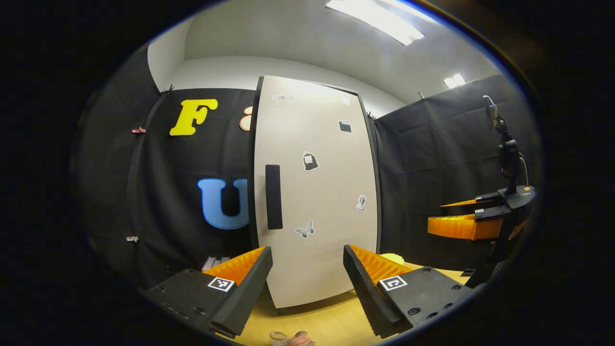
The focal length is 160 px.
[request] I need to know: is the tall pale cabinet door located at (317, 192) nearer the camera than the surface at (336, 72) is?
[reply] yes
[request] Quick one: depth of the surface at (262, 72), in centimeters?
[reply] about 100.0 cm
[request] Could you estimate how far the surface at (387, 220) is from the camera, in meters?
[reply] about 1.148 m
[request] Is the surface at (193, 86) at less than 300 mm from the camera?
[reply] no
